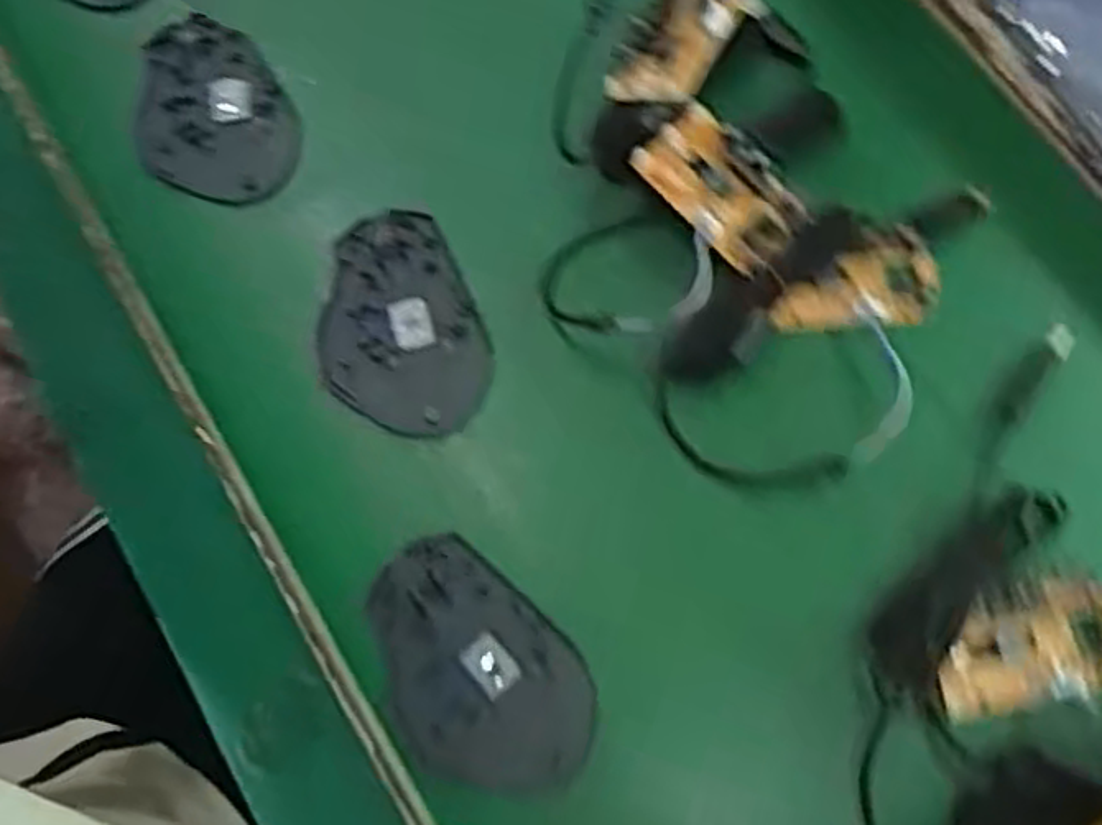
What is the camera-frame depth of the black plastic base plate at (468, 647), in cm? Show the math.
Edges: (457, 533), (457, 783)
Physical span across the view ~ 10.1 cm
Span in pixels = 783 - 533 = 250 px
Focal length ~ 1050 px
Depth = focal length * physical span / span in pixels = 1050 * 10.1 / 250 = 42.4 cm
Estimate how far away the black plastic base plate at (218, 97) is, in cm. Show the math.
Edges: (203, 13), (204, 200)
Physical span across the view ~ 9.3 cm
Span in pixels = sqrt((204 - 203)**2 + (200 - 13)**2) = 187 px
Depth = focal length * physical span / span in pixels = 1050 * 9.3 / 187 = 52.2 cm
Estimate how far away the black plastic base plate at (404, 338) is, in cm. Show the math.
Edges: (404, 210), (404, 437)
Physical span across the view ~ 10.3 cm
Span in pixels = 437 - 210 = 227 px
Depth = focal length * physical span / span in pixels = 1050 * 10.3 / 227 = 47.6 cm
